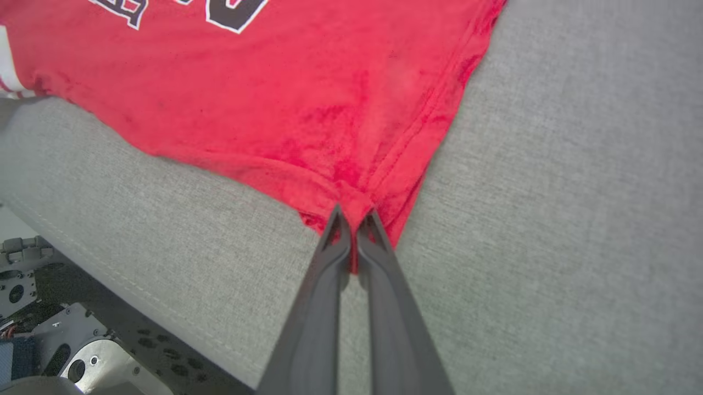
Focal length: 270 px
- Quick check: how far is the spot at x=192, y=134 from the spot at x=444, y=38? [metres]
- 0.16 metres
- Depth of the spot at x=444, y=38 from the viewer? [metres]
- 0.16 metres
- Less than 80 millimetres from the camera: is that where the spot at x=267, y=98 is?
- no
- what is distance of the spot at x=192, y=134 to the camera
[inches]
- 6 inches
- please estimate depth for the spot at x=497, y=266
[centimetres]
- 12 centimetres
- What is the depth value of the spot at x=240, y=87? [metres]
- 0.16 metres
